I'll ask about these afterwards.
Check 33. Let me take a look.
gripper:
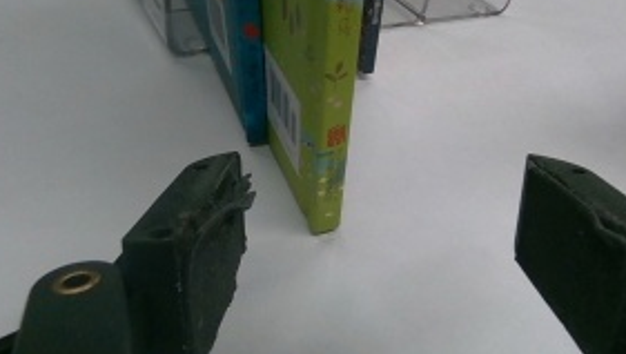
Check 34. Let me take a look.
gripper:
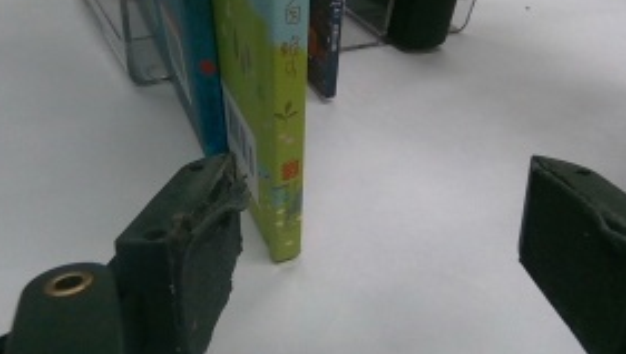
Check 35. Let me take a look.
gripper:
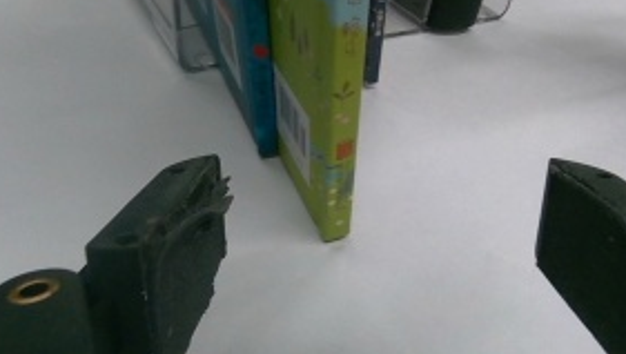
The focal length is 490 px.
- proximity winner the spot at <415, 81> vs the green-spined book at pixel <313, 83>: The green-spined book at pixel <313, 83>
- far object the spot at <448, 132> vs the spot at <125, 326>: The spot at <448, 132>
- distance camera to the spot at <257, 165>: 20.2 centimeters
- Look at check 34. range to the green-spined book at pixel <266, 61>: 11.7 centimeters
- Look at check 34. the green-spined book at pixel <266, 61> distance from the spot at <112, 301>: 7.2 centimeters
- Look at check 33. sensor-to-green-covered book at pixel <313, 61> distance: 12.5 centimeters
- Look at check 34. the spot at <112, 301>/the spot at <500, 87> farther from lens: The spot at <500, 87>
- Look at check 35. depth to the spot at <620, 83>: 29.3 centimeters
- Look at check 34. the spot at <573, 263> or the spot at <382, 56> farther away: The spot at <382, 56>
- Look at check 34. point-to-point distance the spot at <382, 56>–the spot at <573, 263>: 24.0 centimeters
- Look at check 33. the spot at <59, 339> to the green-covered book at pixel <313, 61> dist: 8.9 centimeters
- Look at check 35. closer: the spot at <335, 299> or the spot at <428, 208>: The spot at <335, 299>
